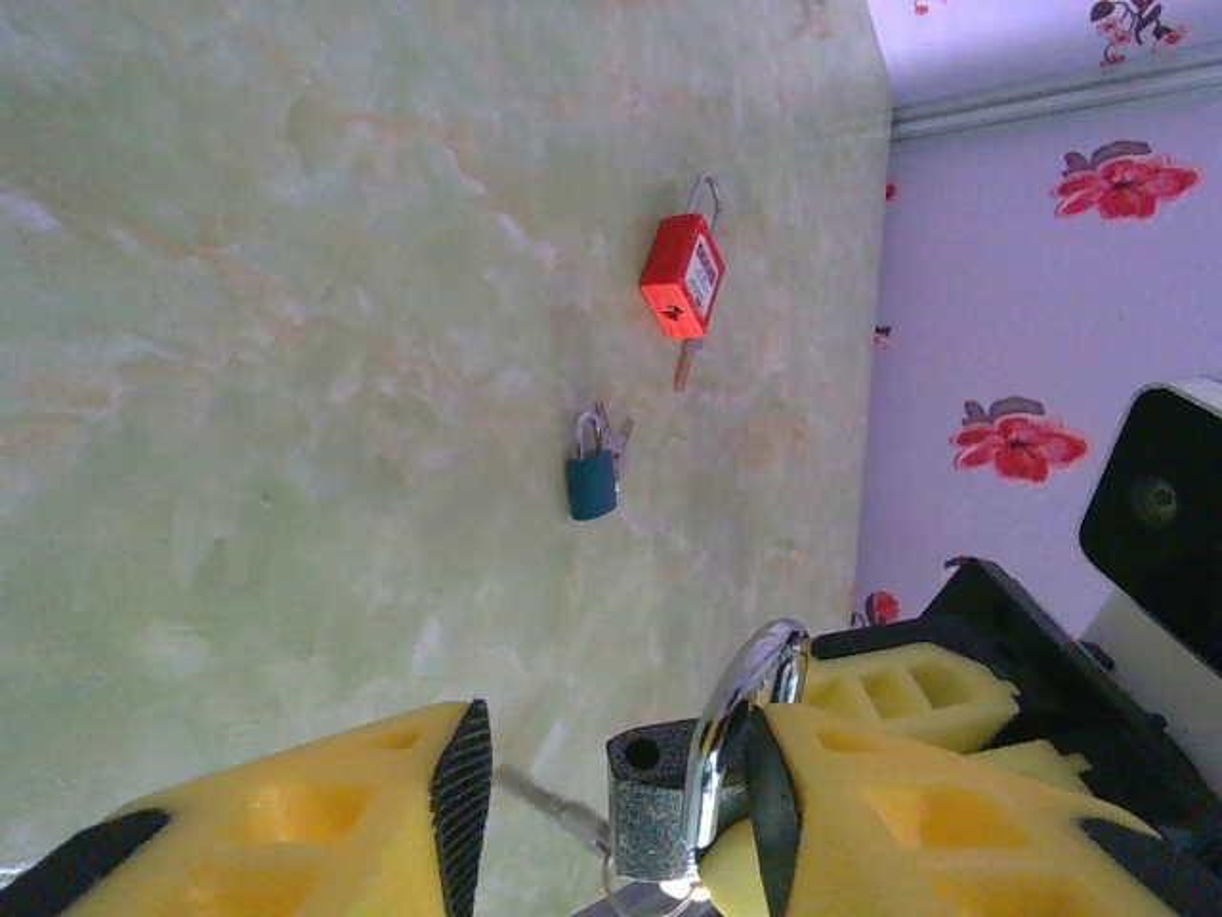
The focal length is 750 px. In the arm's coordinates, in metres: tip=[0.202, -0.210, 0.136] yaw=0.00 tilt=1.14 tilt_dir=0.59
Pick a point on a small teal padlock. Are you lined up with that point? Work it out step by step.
Small teal padlock: at (592, 482)
Spot straight below the gripper: (108, 601)
Error right in the picture ≈ 0.173 m
Error up in the picture ≈ 0.024 m
Picture right, in the arm's axes = (cos(yaw), sin(yaw)) = (cos(0.00), sin(0.00)) = (1.000, 0.000)
Picture up, in the arm's axes = (-sin(yaw), cos(yaw)) = (0.000, 1.000)
Move = error right × picture right + error up × picture up = 0.173 × (1.000, 0.000) + 0.024 × (0.000, 1.000) = (0.173, 0.024) m
Goal = tip + move = (0.202, -0.210) + (0.173, 0.024) = (0.375, -0.186) m
Length of the move = √(0.173² + 0.024²) = 0.175 m
Lined up (within 0.02 m)? 0.175 ≥ 0.02, so no
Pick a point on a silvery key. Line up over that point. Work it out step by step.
Silvery key: at (545, 803)
Spot straight below the gripper: (108, 601)
Error right in the picture ≈ 0.156 m
Error up in the picture ≈ -0.099 m
Picture right, in the arm's axes = (cos(yaw), sin(yaw)) = (cos(0.00), sin(0.00)) = (1.000, 0.000)
Picture up, in the arm's axes = (-sin(yaw), cos(yaw)) = (0.000, 1.000)
Move = error right × picture right + error up × picture up = 0.156 × (1.000, 0.000) + (-0.099) × (0.000, 1.000) = (0.156, -0.099) m
Goal = tip + move = (0.202, -0.210) + (0.156, -0.099) = (0.358, -0.309) m
Length of the move = √(0.156² + (-0.099)²) = 0.185 m
Lined up before the move (within 0.02 m)? 0.185 ≥ 0.02, so no
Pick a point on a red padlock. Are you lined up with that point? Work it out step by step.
Red padlock: at (682, 277)
Spot straight below the gripper: (108, 601)
Error right in the picture ≈ 0.224 m
Error up in the picture ≈ 0.116 m
Picture right, in the arm's axes = (cos(yaw), sin(yaw)) = (cos(0.00), sin(0.00)) = (1.000, 0.000)
Picture up, in the arm's axes = (-sin(yaw), cos(yaw)) = (0.000, 1.000)
Move = error right × picture right + error up × picture up = 0.224 × (1.000, 0.000) + 0.116 × (0.000, 1.000) = (0.224, 0.116) m
Goal = tip + move = (0.202, -0.210) + (0.224, 0.116) = (0.426, -0.094) m
Length of the move = √(0.224² + 0.116²) = 0.252 m
Lined up (within 0.02 m)? 0.252 ≥ 0.02, so no
